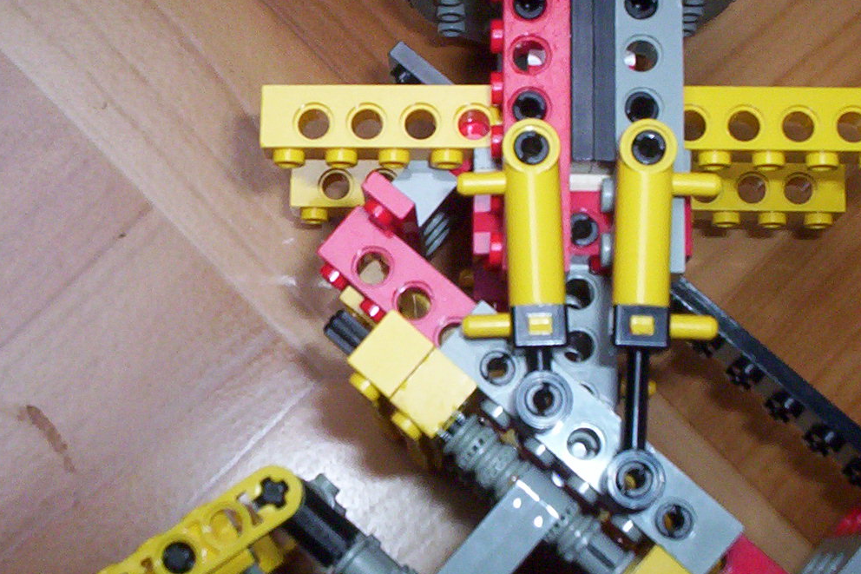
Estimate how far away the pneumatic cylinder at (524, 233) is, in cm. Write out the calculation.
Opposite edges: (515, 122), (524, 346)
True size ≈ 3.1 cm
Size in pixels = √((524 - 515)² + (346 - 122)²) = 224 px
Focal length ≈ 1560 px
Depth = focal length · true size / size in pixels = 1560 · 3.1 / 224 = 21.6 cm
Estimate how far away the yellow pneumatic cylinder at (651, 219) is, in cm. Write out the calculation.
Opposite edges: (657, 119), (646, 348)
True size ≈ 3.2 cm
Size in pixels = √((657 - 646)² + (348 - 119)²) = 229 px
Depth = focal length · true size / size in pixels = 1560 · 3.2 / 229 = 21.8 cm
